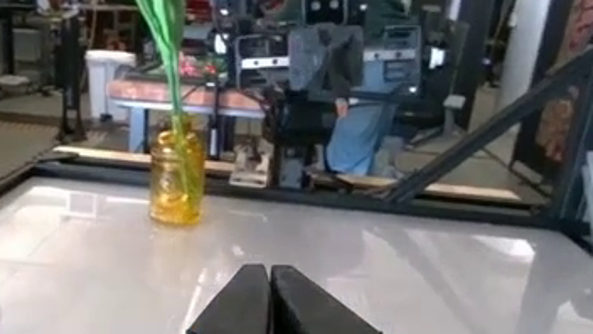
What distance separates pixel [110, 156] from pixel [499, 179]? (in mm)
3771 millimeters
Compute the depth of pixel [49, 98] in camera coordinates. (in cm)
517.0 centimeters
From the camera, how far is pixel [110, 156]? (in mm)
823 millimeters
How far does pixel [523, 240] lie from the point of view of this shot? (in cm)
70.2 centimeters
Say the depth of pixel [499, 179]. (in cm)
416.9 centimeters
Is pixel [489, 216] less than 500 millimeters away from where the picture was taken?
no
